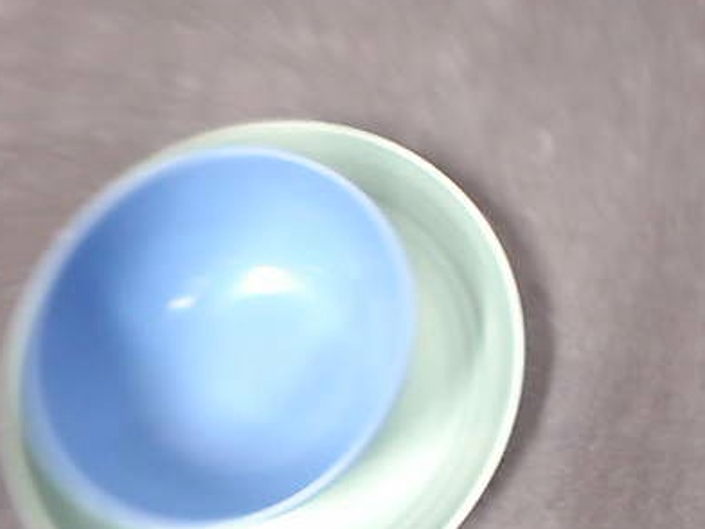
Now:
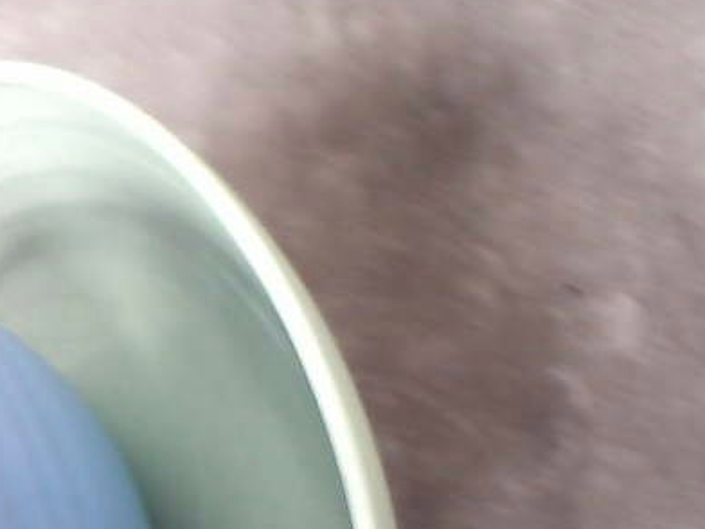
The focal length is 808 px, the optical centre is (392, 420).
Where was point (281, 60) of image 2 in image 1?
[238, 29]
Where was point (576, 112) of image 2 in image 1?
[442, 102]
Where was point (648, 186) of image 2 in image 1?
[481, 148]
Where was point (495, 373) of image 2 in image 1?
hidden
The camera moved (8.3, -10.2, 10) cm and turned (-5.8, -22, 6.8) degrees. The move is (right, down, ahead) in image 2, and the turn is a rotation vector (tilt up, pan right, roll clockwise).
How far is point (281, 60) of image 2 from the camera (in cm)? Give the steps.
Same point in image 1: (238, 29)
Lens distortion: small
Corrected for the turn = (238, 29) rotated by (5.8, 22, -6.8) degrees = (499, -70)
Parallax in x = 499 − 281 = 218 px
Pixels from centre = 499 − 392 = 107 px
Depth = (focal length × move right − pixels from centre × move ahead) / parallax = (808 × 8.3 − 107 × 10) / 218 = (6706.4 − 1070) / 218 = 5636.4 / 218 = 25.9 cm
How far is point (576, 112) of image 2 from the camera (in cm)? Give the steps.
Same point in image 1: (442, 102)
Lens distortion: small
Corrected for the turn = (442, 102) rotated by (5.8, 22, -6.8) degrees = (737, -59)
Parallax in y = -59 − 112 = -171 px
Pixels from centre = -59 − 420 = -479 px
Depth = (focal length × move down − pixels from centre × move ahead) / parallax = (808 × (-10.2) − (-479) × 10) / (-171) = (-8241.6 − (-4790)) / (-171) = -3451.6 / (-171) = 20.2 cm
